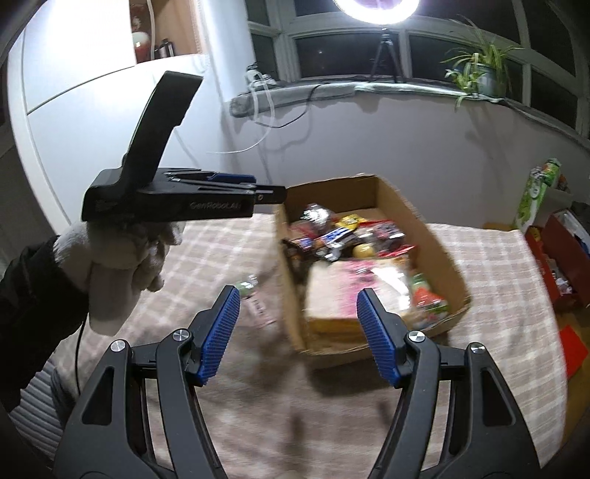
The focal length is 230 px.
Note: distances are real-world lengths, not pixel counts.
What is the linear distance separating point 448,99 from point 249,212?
25.94 inches

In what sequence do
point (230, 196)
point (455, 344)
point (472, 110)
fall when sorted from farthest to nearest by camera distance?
point (472, 110) → point (455, 344) → point (230, 196)

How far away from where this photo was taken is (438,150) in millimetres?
560

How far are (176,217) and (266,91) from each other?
0.659 m

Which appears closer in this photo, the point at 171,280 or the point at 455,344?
the point at 455,344

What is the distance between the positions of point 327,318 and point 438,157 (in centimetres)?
63.4

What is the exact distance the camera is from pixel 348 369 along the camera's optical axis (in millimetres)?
185

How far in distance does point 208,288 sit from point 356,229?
226 millimetres

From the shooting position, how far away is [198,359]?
2.66 inches

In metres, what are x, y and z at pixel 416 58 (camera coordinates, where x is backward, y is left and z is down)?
(-0.880, -0.690, -1.004)

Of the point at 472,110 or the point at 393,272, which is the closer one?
the point at 393,272

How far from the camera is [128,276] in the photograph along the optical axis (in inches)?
5.60

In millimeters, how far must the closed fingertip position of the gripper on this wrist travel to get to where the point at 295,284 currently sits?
140

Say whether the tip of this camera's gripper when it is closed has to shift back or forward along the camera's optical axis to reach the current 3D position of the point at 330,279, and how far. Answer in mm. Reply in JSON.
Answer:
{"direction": "forward", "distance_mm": 101}

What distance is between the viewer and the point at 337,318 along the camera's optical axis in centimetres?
19.3

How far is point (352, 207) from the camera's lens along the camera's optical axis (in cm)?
37.2

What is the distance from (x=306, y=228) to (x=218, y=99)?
647 millimetres

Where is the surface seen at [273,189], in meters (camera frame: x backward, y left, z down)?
(-0.192, 0.019, -0.037)

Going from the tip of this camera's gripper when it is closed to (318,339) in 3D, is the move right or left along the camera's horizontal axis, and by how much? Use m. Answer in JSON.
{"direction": "right", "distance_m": 0.020}

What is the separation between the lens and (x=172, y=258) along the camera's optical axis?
0.354m

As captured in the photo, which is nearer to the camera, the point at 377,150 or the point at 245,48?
the point at 377,150

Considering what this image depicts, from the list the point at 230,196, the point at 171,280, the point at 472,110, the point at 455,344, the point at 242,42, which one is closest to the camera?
the point at 230,196

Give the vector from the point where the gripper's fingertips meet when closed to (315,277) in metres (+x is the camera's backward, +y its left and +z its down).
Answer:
(-0.108, -0.019, 0.011)

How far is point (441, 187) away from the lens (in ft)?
2.049

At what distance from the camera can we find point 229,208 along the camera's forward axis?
0.465 feet

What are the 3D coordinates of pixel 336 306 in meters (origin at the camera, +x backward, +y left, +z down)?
(-0.203, -0.037, 0.069)

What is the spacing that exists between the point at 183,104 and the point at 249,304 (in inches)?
8.98
